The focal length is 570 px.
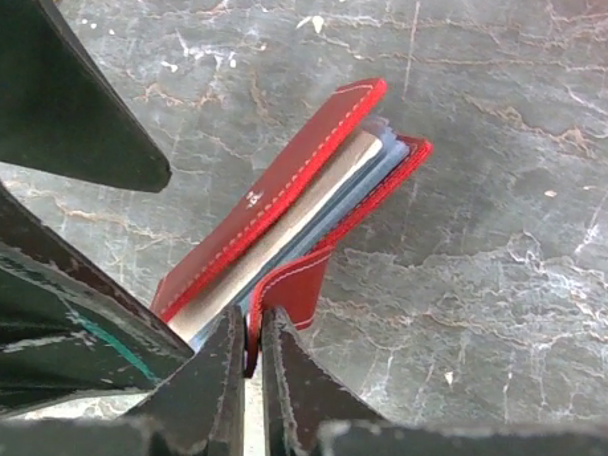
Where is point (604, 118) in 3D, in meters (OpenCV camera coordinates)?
(0.107, -0.039, 0.214)

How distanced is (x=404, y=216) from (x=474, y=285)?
37 millimetres

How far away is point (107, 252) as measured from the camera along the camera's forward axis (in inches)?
10.33

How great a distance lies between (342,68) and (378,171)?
93 millimetres

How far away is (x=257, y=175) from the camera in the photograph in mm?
249

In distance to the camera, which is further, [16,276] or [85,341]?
[85,341]

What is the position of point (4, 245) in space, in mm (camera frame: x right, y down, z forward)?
(-51, 3, 93)

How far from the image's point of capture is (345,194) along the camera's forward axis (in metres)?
0.171

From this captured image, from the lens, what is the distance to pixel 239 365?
0.106m

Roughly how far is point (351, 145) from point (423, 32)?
0.319ft

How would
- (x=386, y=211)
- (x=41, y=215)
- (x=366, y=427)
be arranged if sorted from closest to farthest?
1. (x=366, y=427)
2. (x=386, y=211)
3. (x=41, y=215)

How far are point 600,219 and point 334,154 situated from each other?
10.2 centimetres

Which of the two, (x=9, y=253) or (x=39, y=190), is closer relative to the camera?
(x=9, y=253)

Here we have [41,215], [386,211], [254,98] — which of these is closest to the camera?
[386,211]

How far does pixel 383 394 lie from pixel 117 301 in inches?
4.85

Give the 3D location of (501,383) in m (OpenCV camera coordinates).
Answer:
(0.068, 0.054, 0.203)

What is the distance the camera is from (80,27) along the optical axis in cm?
30.0

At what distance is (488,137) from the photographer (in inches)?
8.84

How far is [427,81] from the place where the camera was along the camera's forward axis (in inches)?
9.32

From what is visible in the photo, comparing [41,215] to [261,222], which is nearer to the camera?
[261,222]

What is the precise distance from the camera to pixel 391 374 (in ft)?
0.700

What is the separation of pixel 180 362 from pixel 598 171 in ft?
0.527

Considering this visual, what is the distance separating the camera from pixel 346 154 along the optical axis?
0.170 meters
